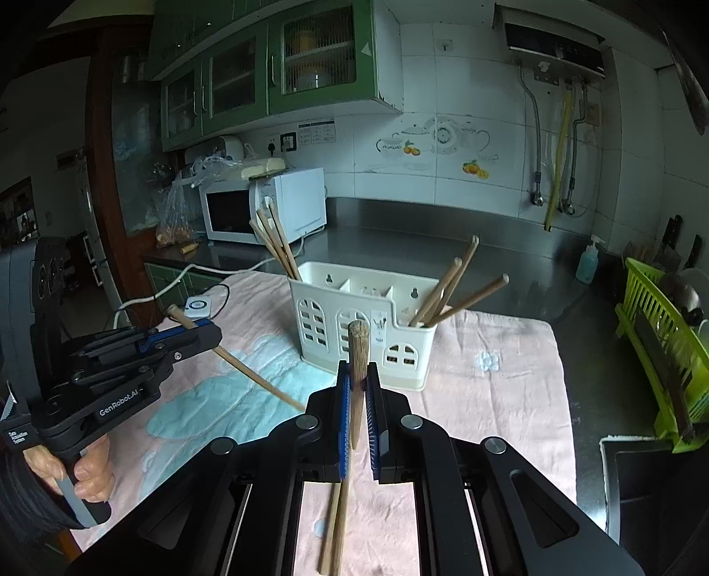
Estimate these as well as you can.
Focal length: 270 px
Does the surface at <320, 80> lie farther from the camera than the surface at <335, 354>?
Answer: Yes.
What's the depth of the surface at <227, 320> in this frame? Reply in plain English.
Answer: It's 0.518 m away.
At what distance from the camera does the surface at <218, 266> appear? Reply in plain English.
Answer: Roughly 0.812 m.
